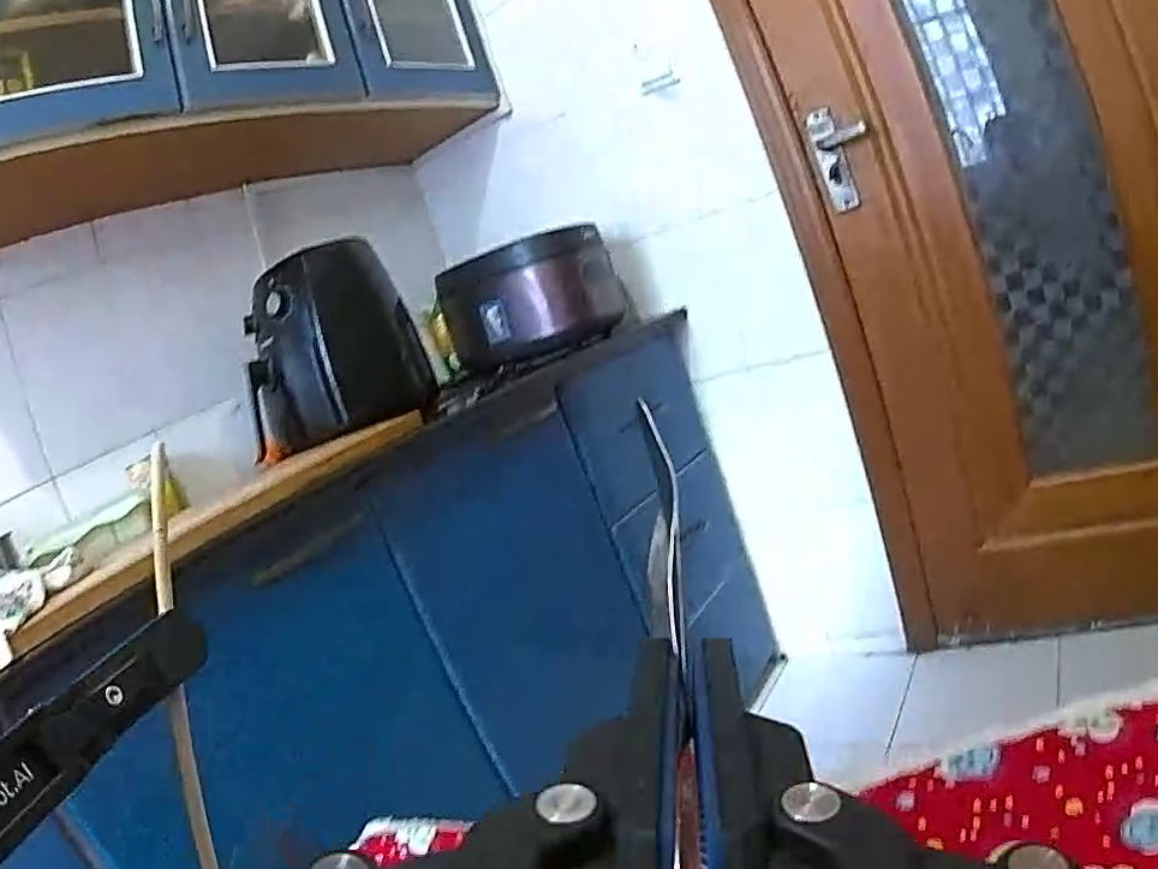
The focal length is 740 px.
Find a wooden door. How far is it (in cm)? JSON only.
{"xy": [986, 142], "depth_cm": 104.4}
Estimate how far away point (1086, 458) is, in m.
1.17
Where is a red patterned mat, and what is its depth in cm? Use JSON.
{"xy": [1132, 816], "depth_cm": 27.9}
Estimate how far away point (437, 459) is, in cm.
86.3
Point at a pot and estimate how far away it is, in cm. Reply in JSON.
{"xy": [529, 298], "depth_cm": 117.2}
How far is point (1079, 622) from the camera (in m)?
1.26
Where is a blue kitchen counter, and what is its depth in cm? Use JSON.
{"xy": [388, 504], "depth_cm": 78.9}
